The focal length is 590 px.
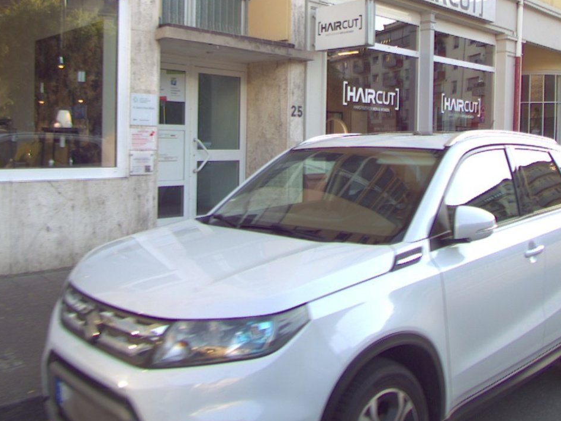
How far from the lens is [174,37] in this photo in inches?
265

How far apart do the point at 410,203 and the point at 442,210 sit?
3.78ft

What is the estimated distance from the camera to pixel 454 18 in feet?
37.3

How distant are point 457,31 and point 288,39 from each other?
4.90 m

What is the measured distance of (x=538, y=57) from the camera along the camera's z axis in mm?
16046

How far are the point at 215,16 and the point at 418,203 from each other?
4694 millimetres

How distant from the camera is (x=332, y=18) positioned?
8.16 meters

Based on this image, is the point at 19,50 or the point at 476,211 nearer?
the point at 476,211

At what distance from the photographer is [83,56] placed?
725 centimetres

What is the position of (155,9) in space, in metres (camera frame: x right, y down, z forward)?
(-1.43, -2.21, 6.48)

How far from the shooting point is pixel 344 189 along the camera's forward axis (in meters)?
4.50

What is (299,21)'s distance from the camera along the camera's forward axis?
8107 millimetres

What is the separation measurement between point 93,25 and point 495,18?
856 cm

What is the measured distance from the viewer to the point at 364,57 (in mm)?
16749

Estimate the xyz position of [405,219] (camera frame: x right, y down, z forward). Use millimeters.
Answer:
(1024, 62, 4984)

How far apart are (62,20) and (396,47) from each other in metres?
5.57

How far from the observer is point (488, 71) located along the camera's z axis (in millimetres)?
12906

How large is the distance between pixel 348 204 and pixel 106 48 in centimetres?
376

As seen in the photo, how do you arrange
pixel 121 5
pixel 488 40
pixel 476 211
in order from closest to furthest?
pixel 476 211 → pixel 121 5 → pixel 488 40

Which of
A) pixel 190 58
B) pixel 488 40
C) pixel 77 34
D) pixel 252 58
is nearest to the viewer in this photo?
pixel 77 34

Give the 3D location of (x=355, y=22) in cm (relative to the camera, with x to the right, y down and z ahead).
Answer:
(101, -243, 783)

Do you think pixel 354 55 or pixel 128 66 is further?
pixel 354 55

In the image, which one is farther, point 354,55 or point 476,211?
point 354,55
